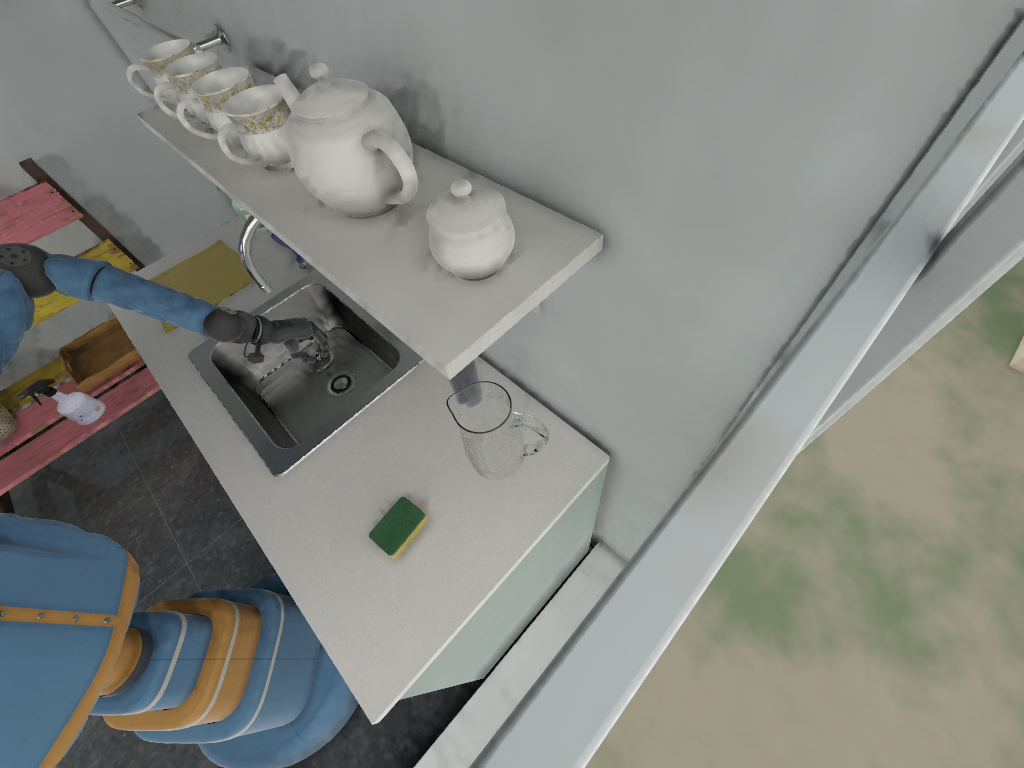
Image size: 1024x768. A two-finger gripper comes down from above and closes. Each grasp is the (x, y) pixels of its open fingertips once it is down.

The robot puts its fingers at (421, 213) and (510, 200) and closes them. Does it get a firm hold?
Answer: Yes

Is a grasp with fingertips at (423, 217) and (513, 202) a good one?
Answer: Yes

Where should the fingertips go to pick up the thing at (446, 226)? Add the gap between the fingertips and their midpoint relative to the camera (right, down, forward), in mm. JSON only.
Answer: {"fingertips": [[421, 226], [512, 207]], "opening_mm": 90, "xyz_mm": [-43, -162, 409]}

